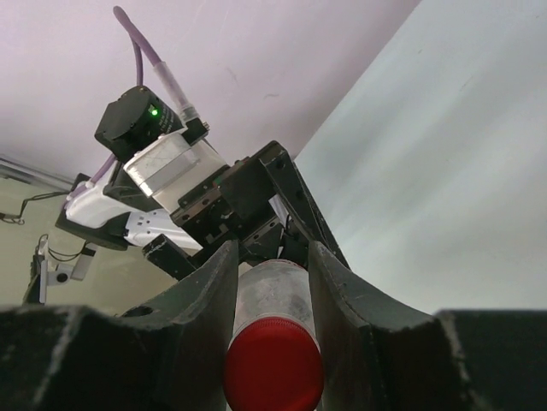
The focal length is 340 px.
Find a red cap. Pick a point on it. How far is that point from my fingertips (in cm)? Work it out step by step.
Where the fingertips would meet: pixel (274, 245), depth ~ 14.9 cm
Red cap: pixel (274, 367), depth ~ 9.2 cm
Forward = object depth - fingertip depth = 9.2 - 14.9 = -5.7 cm
Right of the fingertips ~ 0.1 cm
Down from the fingertips ~ 2.7 cm
Total distance = sqrt(forward**2 + right**2 + down**2) = sqrt((-5.7)**2 + 0.1**2 + 2.7**2) = 6.3 cm
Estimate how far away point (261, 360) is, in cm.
9.3
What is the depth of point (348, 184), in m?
0.62
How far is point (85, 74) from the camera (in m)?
0.64
